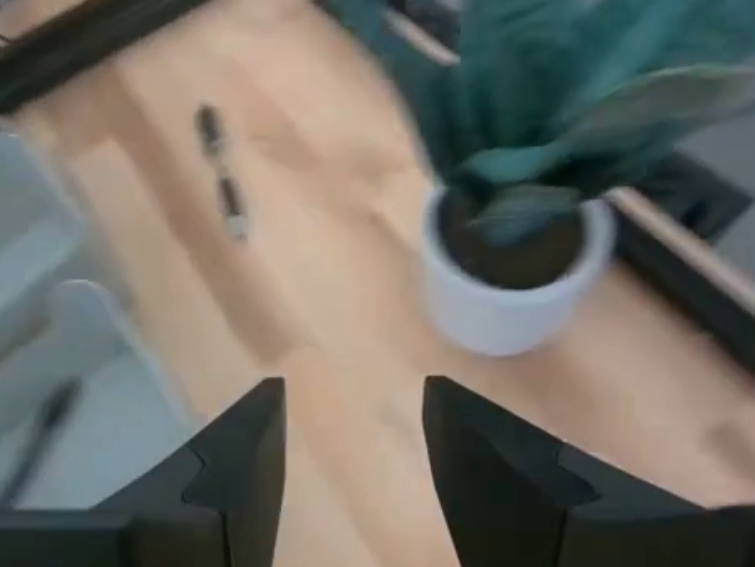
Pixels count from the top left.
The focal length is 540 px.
Operator: Which side of the image has the potted plant located at 584,80 in it, left or right?
Robot: Right.
Operator: Where should a robot be, left or right of the white pot located at 498,321, to push it away from the side edge of the picture it's nearest?
Robot: Right.
